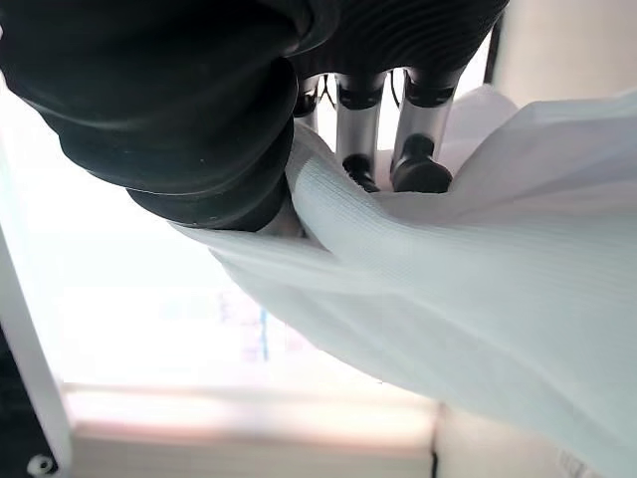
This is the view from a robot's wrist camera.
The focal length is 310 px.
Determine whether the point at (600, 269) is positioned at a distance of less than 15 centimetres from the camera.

yes

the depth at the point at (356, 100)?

10.4 centimetres

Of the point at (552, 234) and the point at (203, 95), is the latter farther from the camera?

no

